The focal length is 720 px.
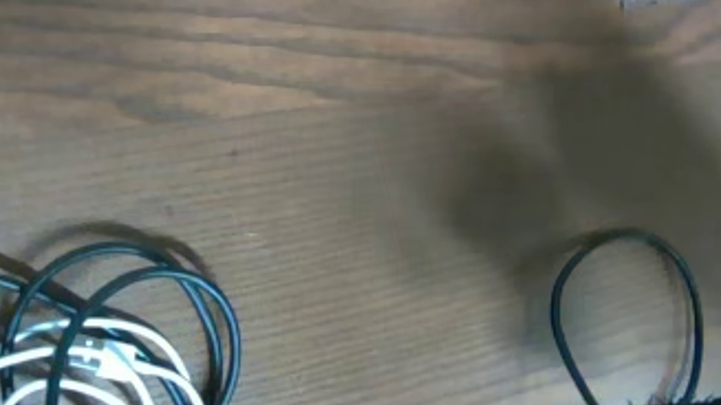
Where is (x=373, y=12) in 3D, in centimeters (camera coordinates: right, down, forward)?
(0.5, -9.2, 35.4)

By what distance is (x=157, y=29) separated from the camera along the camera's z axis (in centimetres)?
29.1

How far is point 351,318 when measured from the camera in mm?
333

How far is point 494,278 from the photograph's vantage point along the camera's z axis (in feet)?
1.262

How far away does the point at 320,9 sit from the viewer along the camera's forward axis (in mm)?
338

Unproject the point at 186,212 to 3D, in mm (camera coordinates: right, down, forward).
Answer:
(-73, 4, 292)

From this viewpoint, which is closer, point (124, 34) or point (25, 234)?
point (25, 234)

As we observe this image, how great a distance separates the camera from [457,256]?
0.372m

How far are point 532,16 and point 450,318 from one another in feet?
0.567

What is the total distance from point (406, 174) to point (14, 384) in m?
0.202

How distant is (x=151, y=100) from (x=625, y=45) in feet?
0.972

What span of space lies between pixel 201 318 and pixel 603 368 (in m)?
0.244

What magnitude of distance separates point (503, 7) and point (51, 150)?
0.253 meters

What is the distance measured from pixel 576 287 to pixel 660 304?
71mm

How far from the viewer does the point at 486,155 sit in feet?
1.271

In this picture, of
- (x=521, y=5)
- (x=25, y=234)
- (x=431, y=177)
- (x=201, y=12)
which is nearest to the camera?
(x=25, y=234)

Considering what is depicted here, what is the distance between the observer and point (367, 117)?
0.348 m

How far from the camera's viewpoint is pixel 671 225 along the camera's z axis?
18.36 inches

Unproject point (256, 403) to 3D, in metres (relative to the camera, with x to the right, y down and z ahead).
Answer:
(-0.045, 0.087, 0.303)

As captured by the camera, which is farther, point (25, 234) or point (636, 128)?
point (636, 128)

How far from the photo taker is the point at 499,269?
1.269 ft

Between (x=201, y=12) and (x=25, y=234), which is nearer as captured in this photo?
(x=25, y=234)

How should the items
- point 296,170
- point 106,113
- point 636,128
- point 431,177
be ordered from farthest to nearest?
point 636,128 → point 431,177 → point 296,170 → point 106,113
